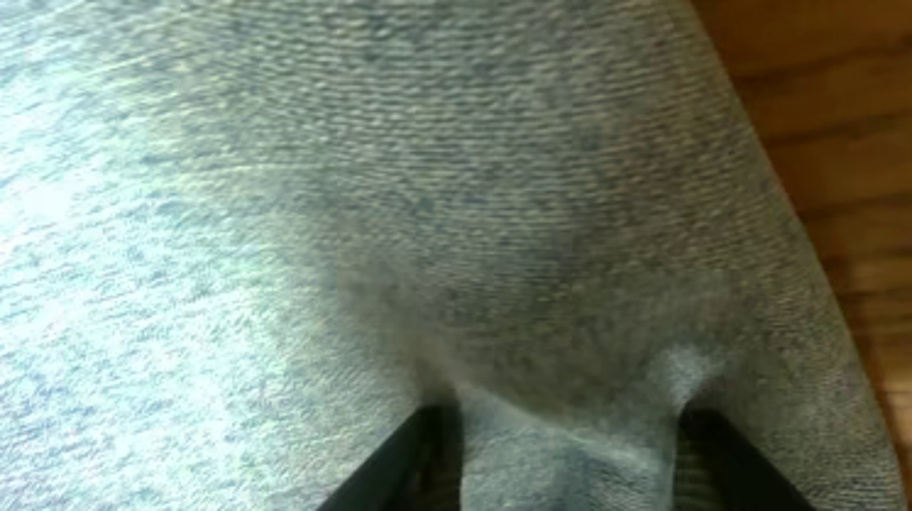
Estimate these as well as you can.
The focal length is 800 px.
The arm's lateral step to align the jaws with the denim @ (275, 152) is 3.0 centimetres left.
